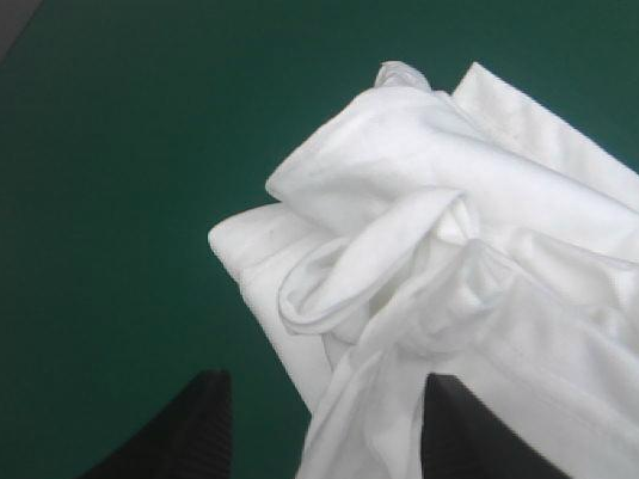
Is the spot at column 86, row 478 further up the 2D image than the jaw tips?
no

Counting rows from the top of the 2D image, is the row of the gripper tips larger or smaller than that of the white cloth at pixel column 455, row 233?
larger

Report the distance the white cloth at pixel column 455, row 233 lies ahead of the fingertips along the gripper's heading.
about 9.2 cm

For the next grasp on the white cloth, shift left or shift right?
right

